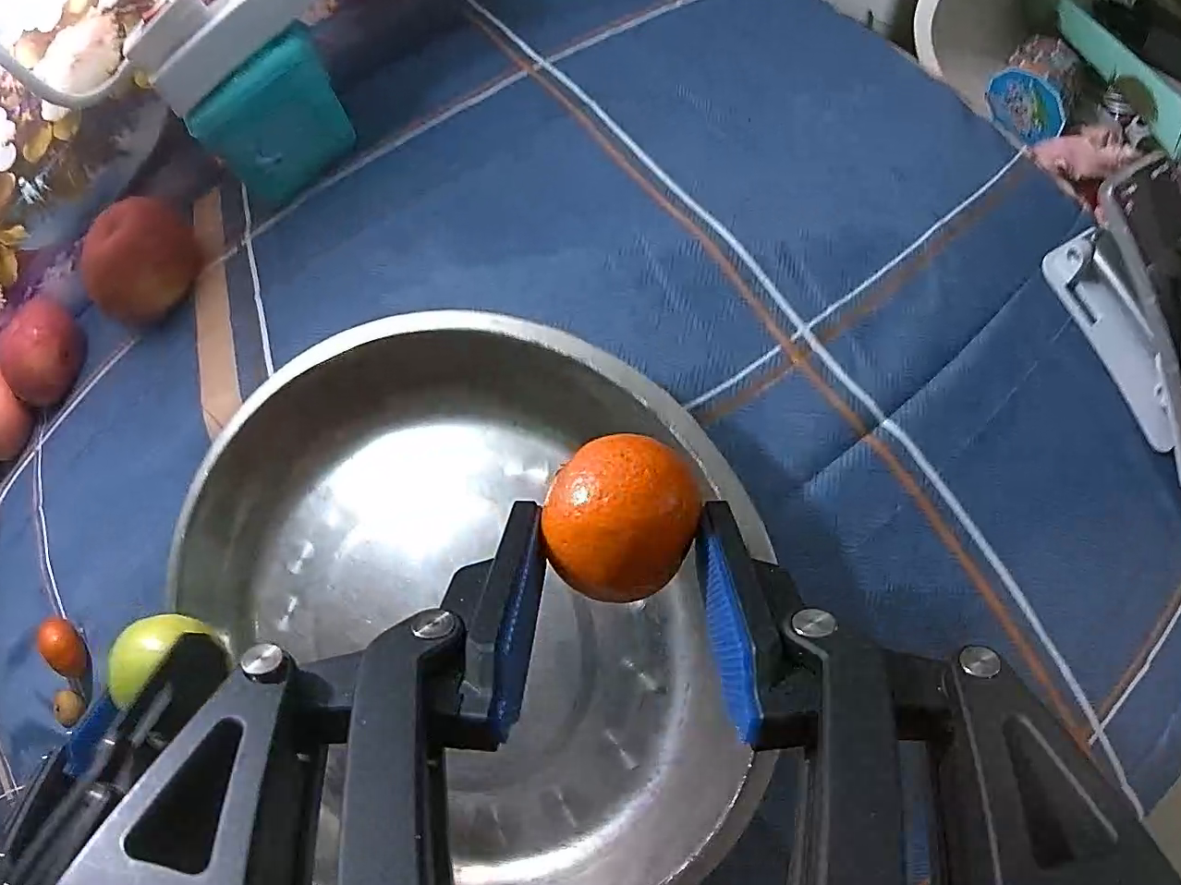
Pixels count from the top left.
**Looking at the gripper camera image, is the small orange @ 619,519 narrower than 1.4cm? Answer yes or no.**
No.

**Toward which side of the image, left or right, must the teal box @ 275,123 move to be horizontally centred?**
Right.

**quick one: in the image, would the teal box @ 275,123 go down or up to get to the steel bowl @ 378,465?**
Down.

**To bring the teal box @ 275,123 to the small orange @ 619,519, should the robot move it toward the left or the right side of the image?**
Right.

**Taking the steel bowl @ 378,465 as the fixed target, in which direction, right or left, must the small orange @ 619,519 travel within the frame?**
Left.

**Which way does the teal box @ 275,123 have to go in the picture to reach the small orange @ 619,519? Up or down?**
Down.

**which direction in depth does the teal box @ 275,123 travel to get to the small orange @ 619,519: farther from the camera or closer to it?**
Closer.

